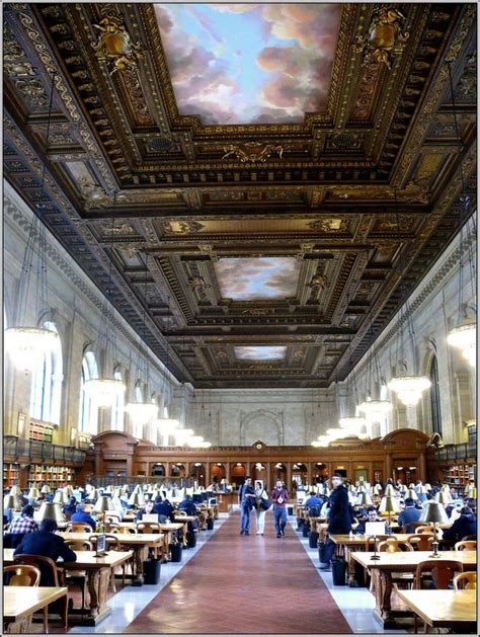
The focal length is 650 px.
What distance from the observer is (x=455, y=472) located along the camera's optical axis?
19906 mm

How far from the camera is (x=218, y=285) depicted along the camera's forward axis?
20859 mm

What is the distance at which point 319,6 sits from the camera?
28.9 ft

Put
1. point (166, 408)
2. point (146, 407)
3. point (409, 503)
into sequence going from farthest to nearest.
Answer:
point (166, 408), point (146, 407), point (409, 503)

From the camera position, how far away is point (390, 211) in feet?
45.7

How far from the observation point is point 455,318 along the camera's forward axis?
58.0ft

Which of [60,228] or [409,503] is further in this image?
[60,228]

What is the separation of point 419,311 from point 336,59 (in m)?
13.2

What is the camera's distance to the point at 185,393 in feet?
135

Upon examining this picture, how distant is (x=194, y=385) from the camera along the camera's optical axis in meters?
42.2

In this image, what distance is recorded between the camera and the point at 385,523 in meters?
8.97

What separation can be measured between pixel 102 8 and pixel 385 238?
9345 mm

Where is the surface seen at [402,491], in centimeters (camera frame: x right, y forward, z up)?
(480, 1920, -512)

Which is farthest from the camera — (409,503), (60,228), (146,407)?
(146,407)

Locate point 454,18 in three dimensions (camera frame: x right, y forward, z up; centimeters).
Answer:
(273, 827, 382)

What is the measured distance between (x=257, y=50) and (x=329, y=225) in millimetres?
6181

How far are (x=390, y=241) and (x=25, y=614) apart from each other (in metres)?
13.3

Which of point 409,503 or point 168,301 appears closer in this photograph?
point 409,503

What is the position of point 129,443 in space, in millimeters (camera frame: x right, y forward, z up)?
(-4210, 24672, -4729)

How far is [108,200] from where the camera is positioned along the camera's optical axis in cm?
1387

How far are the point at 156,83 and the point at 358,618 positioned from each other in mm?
7963

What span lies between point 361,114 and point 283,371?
26.8 metres

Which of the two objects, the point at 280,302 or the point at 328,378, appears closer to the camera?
the point at 280,302
